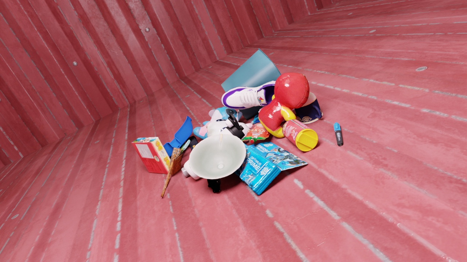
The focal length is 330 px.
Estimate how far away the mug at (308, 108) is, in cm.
112.4
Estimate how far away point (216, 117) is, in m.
1.296
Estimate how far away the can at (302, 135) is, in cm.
100.0
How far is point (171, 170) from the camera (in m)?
1.121
